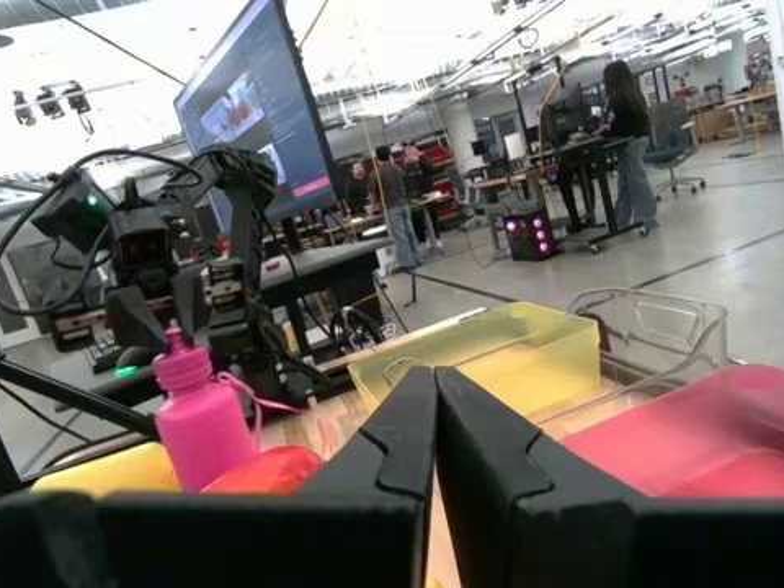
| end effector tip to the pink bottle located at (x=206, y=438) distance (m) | 0.37 |
